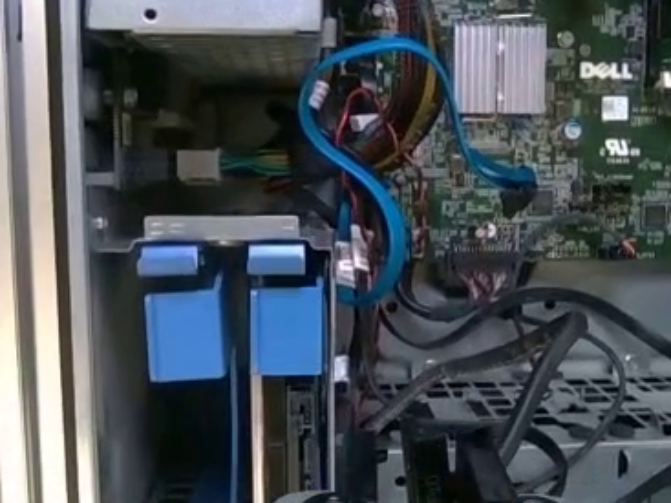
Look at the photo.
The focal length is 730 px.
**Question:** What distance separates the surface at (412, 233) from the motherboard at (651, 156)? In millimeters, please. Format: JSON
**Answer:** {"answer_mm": 126}

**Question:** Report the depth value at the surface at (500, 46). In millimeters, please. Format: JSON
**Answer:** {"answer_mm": 336}

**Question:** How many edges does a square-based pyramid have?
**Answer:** Eight edges

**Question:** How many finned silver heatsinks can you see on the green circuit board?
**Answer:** There is one finned silver heatsink.

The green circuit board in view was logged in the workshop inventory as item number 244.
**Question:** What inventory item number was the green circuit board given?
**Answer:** The green circuit board was logged as item number 244.

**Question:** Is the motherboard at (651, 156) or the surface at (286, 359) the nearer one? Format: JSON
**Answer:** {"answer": "surface at (286, 359)"}

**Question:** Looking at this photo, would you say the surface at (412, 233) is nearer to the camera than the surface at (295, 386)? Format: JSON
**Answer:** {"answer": false}

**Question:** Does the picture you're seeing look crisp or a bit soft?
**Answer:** A bit soft

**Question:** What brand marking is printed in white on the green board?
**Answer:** DELL

